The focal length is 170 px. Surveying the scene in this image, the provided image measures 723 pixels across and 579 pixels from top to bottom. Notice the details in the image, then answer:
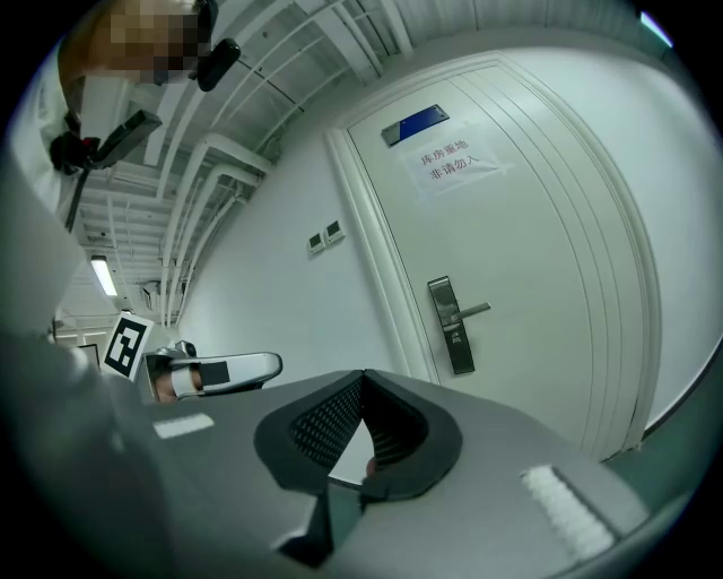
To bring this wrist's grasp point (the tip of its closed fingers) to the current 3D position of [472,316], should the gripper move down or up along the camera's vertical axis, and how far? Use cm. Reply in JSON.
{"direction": "down", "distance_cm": 3.8}

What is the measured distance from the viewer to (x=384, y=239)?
0.607 m

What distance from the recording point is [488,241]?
1.473 feet

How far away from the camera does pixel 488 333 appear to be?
464 mm

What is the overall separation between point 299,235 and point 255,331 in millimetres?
755

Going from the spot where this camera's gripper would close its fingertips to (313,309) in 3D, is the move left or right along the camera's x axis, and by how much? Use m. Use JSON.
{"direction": "left", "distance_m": 0.231}

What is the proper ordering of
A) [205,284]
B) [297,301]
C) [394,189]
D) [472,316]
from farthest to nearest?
[205,284] → [297,301] → [394,189] → [472,316]

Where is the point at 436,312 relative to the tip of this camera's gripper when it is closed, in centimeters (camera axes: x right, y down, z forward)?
(24.8, 3.1, 43.0)

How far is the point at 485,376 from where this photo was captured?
0.467 metres

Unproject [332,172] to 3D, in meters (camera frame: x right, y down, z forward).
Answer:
(-0.146, -0.536, 0.703)

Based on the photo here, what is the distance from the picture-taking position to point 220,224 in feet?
4.379

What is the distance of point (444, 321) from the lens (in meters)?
0.520

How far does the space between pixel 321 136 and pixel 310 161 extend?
158 millimetres

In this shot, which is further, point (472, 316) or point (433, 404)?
point (472, 316)

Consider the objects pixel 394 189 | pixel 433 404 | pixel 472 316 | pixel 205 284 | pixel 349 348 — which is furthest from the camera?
pixel 205 284

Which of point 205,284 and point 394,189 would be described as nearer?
point 394,189

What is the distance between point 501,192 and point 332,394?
0.662 m

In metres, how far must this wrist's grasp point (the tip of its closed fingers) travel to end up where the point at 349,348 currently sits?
0.629

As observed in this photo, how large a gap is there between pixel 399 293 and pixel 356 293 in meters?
0.176

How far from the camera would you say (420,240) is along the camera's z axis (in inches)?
21.71

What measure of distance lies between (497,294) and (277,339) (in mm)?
1090

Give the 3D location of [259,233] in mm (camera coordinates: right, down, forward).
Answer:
(-686, -354, 991)

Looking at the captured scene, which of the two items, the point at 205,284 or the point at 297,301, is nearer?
the point at 297,301

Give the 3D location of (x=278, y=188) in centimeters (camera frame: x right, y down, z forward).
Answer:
(-52.3, -60.7, 89.7)

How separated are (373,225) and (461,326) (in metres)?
0.466

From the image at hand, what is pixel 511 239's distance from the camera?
1.357 ft

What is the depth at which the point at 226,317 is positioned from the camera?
1.325m
